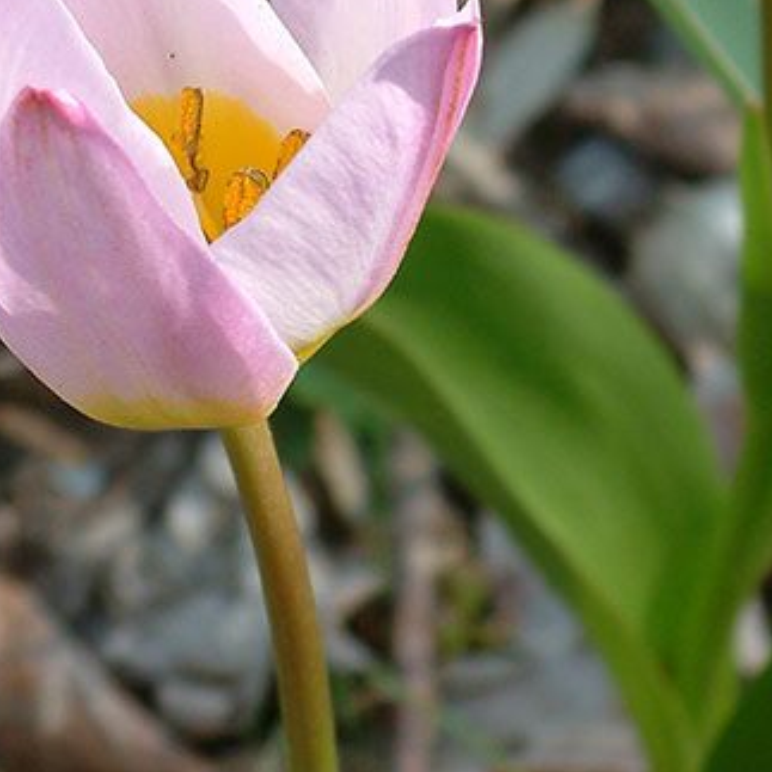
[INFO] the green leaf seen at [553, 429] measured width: 2.3 centimetres
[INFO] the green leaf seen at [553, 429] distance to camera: 33.6 centimetres
